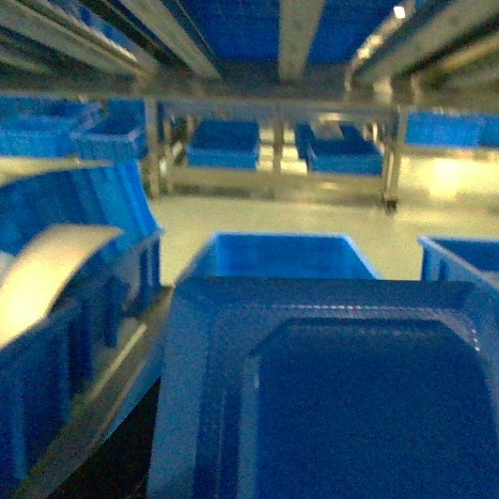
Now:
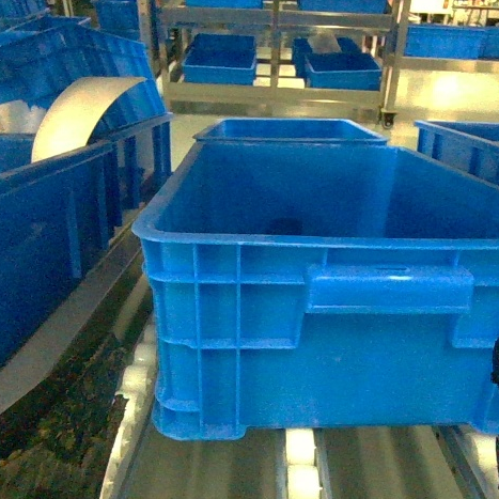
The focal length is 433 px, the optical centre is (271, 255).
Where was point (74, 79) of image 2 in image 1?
[44, 225]
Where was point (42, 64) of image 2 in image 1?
[12, 211]
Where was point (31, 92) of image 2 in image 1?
out of view
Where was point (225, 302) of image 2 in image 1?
out of view
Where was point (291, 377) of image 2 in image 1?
out of view
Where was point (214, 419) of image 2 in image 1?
out of view
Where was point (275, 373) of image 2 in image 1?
out of view
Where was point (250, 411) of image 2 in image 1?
out of view
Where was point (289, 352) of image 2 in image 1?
out of view
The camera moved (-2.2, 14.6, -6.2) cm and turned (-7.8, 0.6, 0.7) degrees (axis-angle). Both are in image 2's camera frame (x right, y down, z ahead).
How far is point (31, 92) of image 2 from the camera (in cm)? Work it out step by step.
Match in image 1: out of view, so can't triangulate
Estimated depth ~ 63.3 cm
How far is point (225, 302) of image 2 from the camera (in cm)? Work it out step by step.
Match in image 1: out of view, so can't triangulate
Estimated depth ~ 27.3 cm
